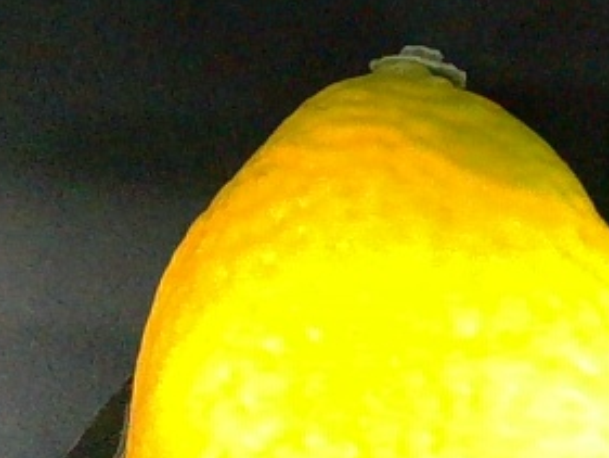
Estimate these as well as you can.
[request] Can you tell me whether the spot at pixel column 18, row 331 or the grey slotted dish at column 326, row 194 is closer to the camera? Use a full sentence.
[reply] The camera can't see the grey slotted dish from here.
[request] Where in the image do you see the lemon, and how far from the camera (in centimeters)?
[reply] column 404, row 422, 6.2 cm
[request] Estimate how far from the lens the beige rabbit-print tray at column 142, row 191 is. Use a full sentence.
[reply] There isn't a beige rabbit-print tray in this view.
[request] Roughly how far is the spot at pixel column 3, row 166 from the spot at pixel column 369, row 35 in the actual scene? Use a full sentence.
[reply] Measured in 3D, the distance from the spot at pixel column 3, row 166 to the spot at pixel column 369, row 35 is 5.5 cm.
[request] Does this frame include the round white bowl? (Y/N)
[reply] N.
